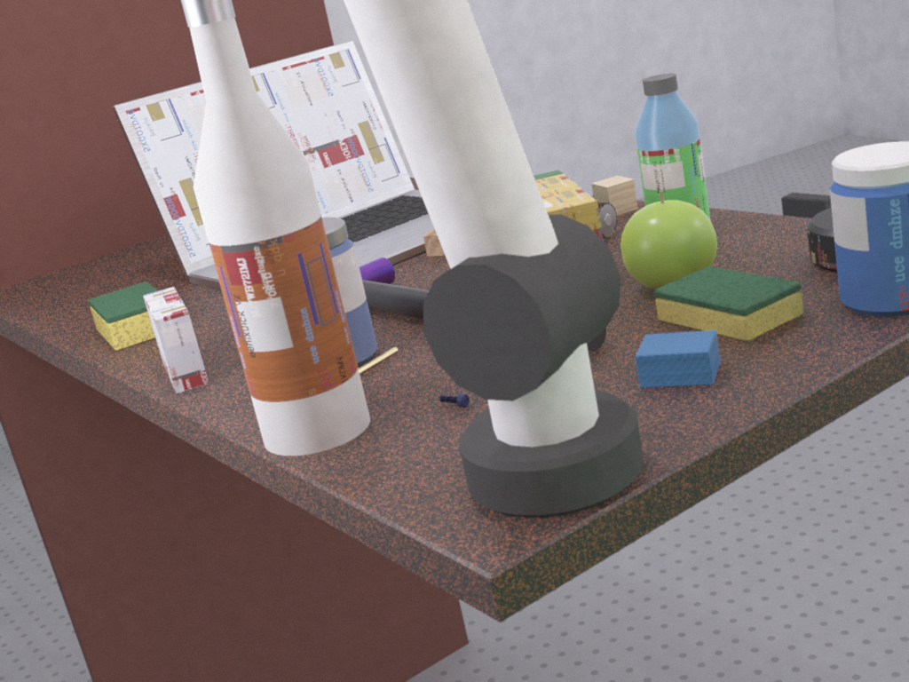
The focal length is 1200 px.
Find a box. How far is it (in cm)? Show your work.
Pixel: (176, 340)
Endpoints: (158, 345), (194, 334)
Size in the image = √((194 - 158)² + (345 - 334)²) = 38 px
Physical size ≈ 2.9 cm
Distance from the camera = focal length × physical size / size in the image = 1200 × 2.9 / 38 = 91.6 cm
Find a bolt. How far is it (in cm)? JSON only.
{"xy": [459, 400], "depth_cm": 82.4}
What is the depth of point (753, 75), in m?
4.558
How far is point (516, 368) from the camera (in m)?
0.634
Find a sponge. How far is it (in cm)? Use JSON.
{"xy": [123, 316], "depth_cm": 111.0}
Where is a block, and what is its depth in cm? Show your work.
Pixel: (678, 359)
Endpoints: (636, 362), (719, 357)
Size in the image = √((719 - 636)² + (362 - 357)²) = 83 px
Physical size ≈ 5.4 cm
Distance from the camera = focal length × physical size / size in the image = 1200 × 5.4 / 83 = 78.1 cm
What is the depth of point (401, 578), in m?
1.889
